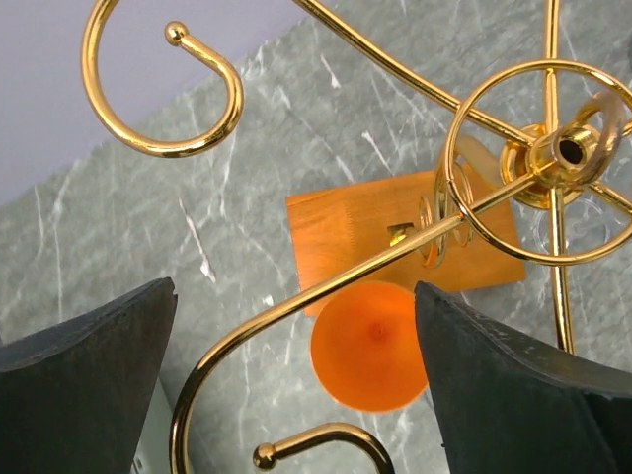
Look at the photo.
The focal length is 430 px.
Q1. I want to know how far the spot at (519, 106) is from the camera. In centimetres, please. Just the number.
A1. 44.0

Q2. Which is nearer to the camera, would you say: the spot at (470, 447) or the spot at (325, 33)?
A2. spot at (470, 447)

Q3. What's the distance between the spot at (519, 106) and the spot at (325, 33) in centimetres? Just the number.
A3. 22.8

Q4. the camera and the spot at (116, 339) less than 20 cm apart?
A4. yes

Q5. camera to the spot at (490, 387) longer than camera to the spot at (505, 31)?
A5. no

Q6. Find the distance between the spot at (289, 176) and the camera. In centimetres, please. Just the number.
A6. 47.3

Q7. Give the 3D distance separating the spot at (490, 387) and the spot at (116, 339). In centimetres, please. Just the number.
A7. 8.8

